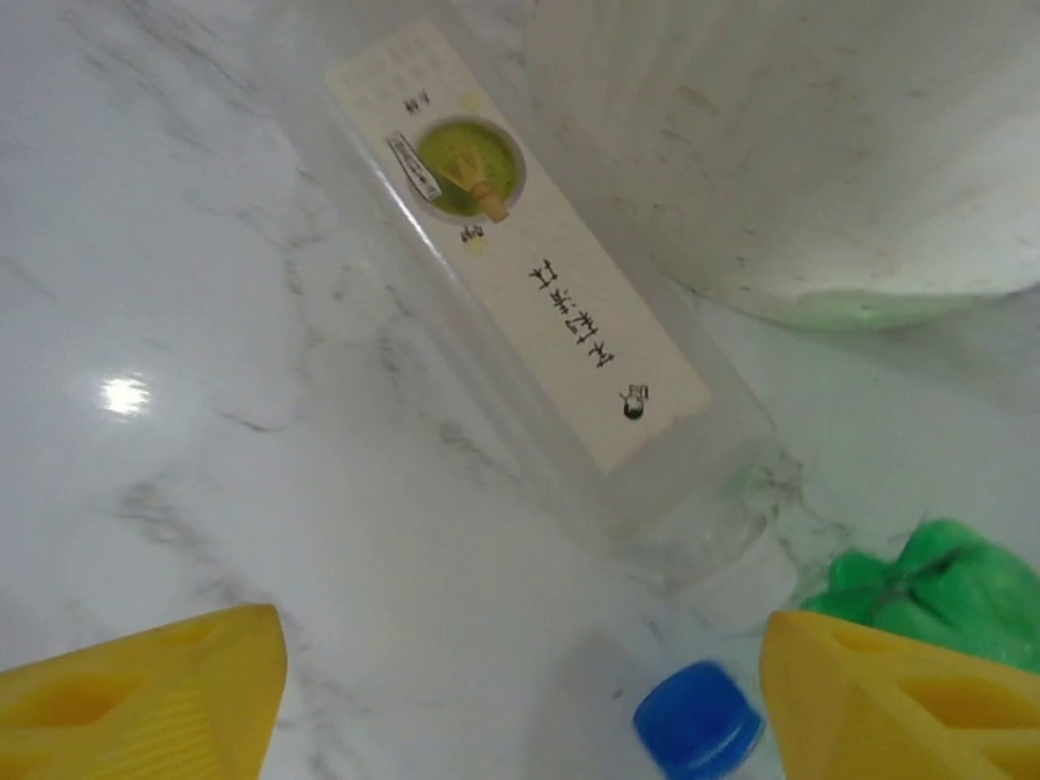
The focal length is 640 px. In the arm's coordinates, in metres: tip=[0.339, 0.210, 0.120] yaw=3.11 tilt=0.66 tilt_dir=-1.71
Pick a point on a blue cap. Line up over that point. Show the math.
Blue cap: pixel (696, 723)
Spot straight below the gripper: (495, 590)
Gap right in the picture ≈ 0.051 m
Gap up in the picture ≈ -0.031 m
Picture right, in the arm's axes = (cos(yaw), sin(yaw)) = (cos(3.11), sin(3.11)) = (-1.000, 0.032)
Picture up, in the arm's axes = (-sin(yaw), cos(yaw)) = (-0.032, -1.000)
Move = gap right * picture right + gap up * picture up = 0.051 * (-1.000, 0.032) + (-0.031) * (-0.032, -1.000) = (-0.050, 0.033) m
New position = tip + move = (0.339, 0.210) + (-0.050, 0.033) = (0.289, 0.243) m
Distance to move = sqrt((-0.050)^2 + 0.033^2) = 0.060 m
Lined up before the move (within 0.02 m)? 0.060 >= 0.02, so no
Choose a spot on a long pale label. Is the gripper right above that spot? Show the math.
Long pale label: pixel (520, 277)
Spot straight below the gripper: (495, 590)
Gap right in the picture ≈ 0.003 m
Gap up in the picture ≈ 0.076 m
Picture right, in the arm's axes = (cos(yaw), sin(yaw)) = (cos(3.11), sin(3.11)) = (-1.000, 0.032)
Picture up, in the arm's axes = (-sin(yaw), cos(yaw)) = (-0.032, -1.000)
Move = gap right * picture right + gap up * picture up = 0.003 * (-1.000, 0.032) + 0.076 * (-0.032, -1.000) = (-0.005, -0.076) m
New position = tip + move = (0.339, 0.210) + (-0.005, -0.076) = (0.334, 0.134) m
Distance to move = sqrt((-0.005)^2 + (-0.076)^2) = 0.076 m
Lined up (within 0.02 m)? 0.076 >= 0.02, so no
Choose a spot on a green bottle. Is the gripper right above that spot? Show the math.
Green bottle: pixel (927, 593)
Spot straight below the gripper: (495, 590)
Gap right in the picture ≈ 0.107 m
Gap up in the picture ≈ 0.001 m
Picture right, in the arm's axes = (cos(yaw), sin(yaw)) = (cos(3.11), sin(3.11)) = (-1.000, 0.032)
Picture up, in the arm's axes = (-sin(yaw), cos(yaw)) = (-0.032, -1.000)
Move = gap right * picture right + gap up * picture up = 0.107 * (-1.000, 0.032) + 0.001 * (-0.032, -1.000) = (-0.107, 0.002) m
New position = tip + move = (0.339, 0.210) + (-0.107, 0.002) = (0.232, 0.212) m
Distance to move = sqrt((-0.107)^2 + 0.002^2) = 0.107 m
Lined up (within 0.02 m)? 0.107 >= 0.02, so no
